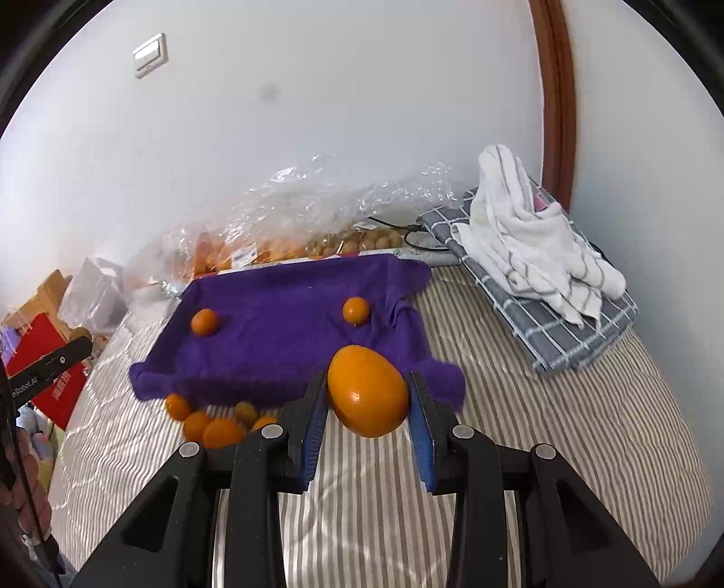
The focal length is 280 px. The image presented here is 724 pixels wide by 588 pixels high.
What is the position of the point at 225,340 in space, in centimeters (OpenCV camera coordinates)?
(-19.0, 4.3, 33.7)

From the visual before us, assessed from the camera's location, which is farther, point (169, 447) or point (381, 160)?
point (381, 160)

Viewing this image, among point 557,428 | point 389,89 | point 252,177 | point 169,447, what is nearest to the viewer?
point 557,428

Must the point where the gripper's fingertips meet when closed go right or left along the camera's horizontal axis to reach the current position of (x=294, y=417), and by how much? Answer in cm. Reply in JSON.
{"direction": "left", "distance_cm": 2.4}

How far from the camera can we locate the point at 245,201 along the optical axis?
0.465 m

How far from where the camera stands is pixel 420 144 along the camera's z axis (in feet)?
1.466

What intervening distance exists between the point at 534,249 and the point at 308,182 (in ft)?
1.173

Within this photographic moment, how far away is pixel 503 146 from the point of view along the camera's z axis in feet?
1.022

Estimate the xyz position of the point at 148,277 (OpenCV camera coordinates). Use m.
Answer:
(-0.443, -0.063, 0.432)

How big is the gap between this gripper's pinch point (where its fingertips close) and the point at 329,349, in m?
0.183

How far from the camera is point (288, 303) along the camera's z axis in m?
0.380

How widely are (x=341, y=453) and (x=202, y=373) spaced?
0.201 meters

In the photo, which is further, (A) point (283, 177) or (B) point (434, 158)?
(B) point (434, 158)

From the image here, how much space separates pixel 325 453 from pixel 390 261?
0.829 feet

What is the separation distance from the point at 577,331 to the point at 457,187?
291 mm

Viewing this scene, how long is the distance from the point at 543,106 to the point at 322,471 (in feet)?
2.330

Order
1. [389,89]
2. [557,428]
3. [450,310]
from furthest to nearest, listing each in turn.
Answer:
[389,89]
[450,310]
[557,428]

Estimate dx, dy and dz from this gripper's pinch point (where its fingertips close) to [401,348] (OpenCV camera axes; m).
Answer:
(0.031, 0.001, 0.132)

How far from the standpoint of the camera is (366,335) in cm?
31.3

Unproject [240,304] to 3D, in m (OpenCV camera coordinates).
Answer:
(-0.192, -0.006, 0.393)

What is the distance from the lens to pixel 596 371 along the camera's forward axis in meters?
0.231

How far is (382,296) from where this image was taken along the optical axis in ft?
1.142

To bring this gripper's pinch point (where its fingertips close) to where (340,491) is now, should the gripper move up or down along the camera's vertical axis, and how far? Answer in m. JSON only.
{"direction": "down", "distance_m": 0.113}

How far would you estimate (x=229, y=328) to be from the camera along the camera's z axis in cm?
35.6

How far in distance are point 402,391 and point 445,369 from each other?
147mm

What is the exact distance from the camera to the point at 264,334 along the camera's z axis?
339 mm

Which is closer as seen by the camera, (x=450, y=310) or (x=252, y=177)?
(x=450, y=310)
